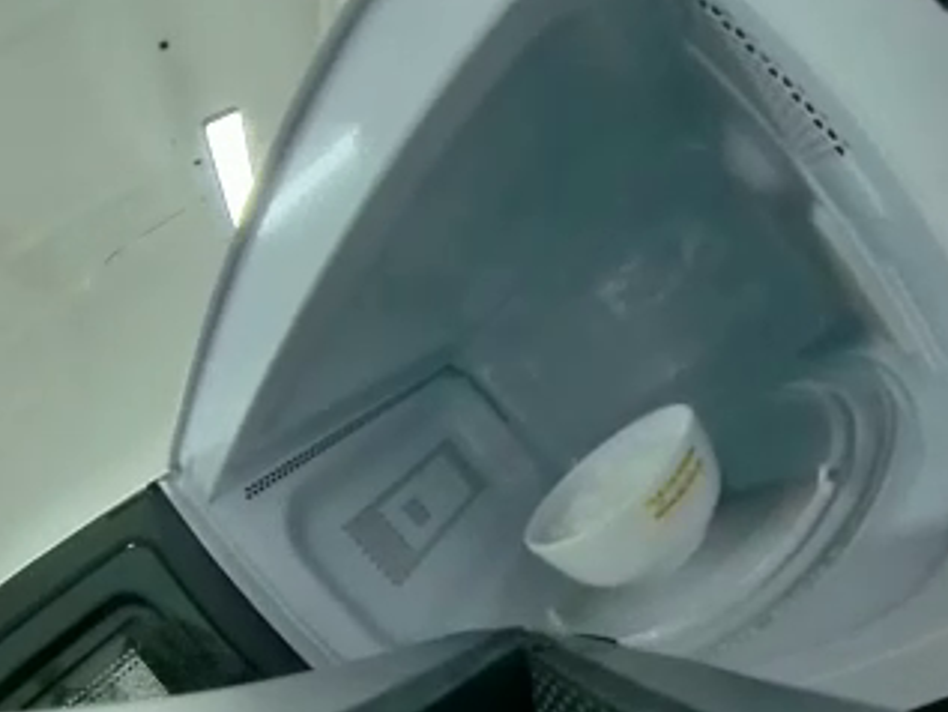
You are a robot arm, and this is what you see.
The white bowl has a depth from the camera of 6.6 inches.
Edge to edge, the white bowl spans 3.1 inches.
